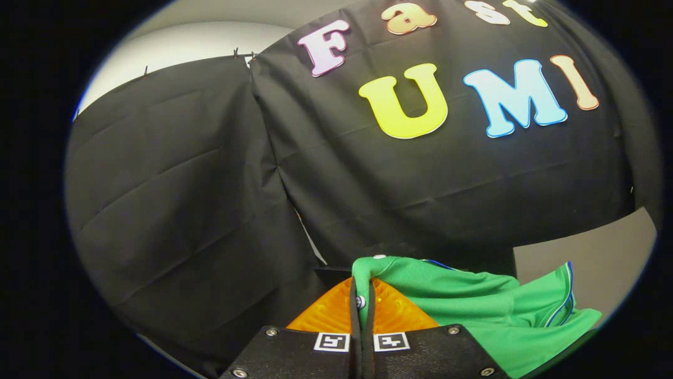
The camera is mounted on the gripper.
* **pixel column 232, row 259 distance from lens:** 27.9 inches
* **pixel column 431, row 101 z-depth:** 25.2 inches
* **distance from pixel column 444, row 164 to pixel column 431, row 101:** 11.1 inches
